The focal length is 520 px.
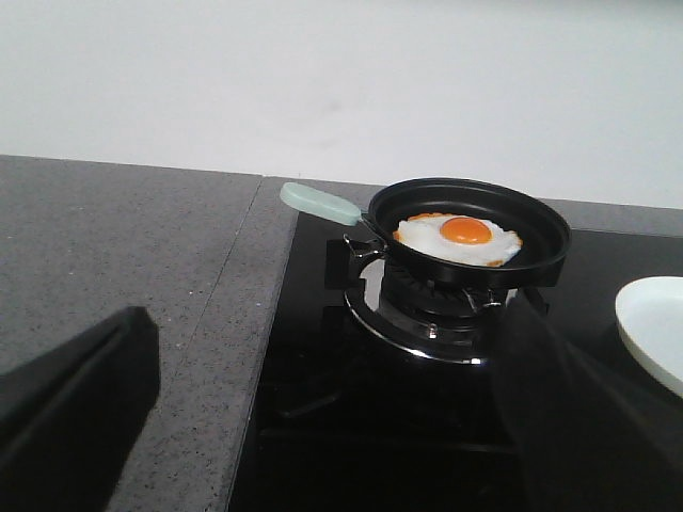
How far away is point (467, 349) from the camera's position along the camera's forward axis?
41.1cm

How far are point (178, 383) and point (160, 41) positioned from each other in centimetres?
44.1

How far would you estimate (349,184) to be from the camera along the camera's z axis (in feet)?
2.38

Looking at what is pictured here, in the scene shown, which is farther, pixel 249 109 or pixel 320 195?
pixel 249 109

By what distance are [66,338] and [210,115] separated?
1.195 ft

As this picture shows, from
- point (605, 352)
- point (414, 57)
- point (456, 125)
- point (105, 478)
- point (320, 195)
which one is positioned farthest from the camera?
point (456, 125)

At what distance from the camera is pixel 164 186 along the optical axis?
0.67 m

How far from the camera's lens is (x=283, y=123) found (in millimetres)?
686

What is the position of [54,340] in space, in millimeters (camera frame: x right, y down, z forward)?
(-220, 83, 404)

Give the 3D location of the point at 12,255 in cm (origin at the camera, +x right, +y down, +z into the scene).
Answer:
(-31.4, 2.2, 50.2)

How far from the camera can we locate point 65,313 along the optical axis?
0.43 m

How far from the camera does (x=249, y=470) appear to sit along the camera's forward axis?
31.3cm

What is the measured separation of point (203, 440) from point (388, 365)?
0.14 metres

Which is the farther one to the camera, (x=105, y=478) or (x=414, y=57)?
(x=414, y=57)

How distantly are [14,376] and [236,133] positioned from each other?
64.8cm

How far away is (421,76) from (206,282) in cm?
36.8

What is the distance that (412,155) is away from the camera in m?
0.71

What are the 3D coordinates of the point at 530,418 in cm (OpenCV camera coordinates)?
(3.3, 3.3, 9.2)

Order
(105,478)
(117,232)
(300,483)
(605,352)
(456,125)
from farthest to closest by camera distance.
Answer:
(456,125) > (117,232) > (605,352) > (300,483) > (105,478)

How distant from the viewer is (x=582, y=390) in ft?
0.26

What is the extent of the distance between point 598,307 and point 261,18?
48.3 centimetres

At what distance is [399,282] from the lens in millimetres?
444

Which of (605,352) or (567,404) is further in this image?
(605,352)
